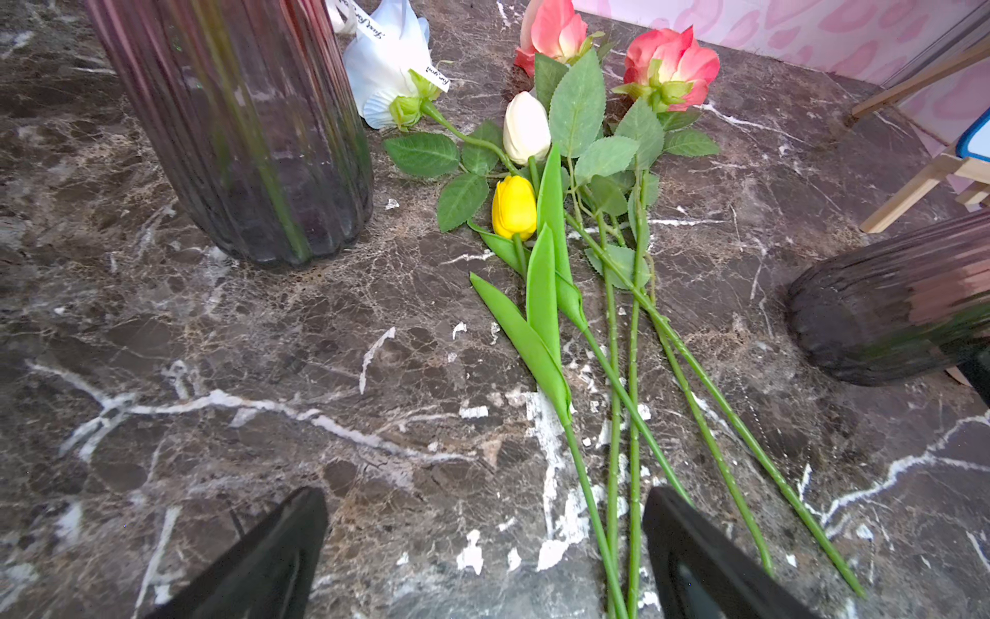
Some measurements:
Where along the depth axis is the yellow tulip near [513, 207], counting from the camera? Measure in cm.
I'd say 24.6cm.
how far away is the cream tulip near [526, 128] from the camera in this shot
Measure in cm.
Approximately 26.7cm.
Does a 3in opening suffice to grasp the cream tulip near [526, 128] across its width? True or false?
true
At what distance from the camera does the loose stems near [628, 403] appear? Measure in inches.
It's 9.0in away.
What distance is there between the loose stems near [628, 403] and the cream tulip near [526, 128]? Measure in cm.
approx 20.2cm
